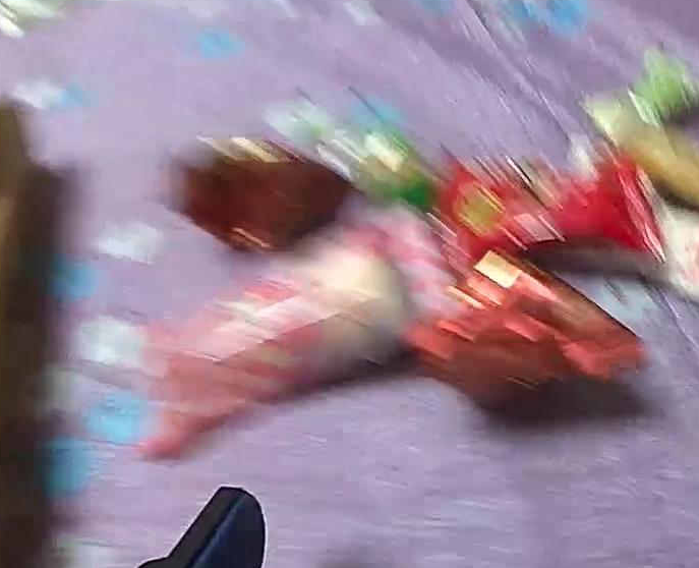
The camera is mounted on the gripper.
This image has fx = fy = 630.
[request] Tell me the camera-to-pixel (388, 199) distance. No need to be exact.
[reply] 20 cm
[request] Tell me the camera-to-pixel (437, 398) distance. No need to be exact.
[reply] 17 cm
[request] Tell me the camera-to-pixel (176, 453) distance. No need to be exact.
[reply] 17 cm
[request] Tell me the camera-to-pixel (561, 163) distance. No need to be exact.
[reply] 23 cm
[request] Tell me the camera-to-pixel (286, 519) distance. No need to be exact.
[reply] 15 cm
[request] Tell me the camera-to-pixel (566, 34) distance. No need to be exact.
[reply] 29 cm
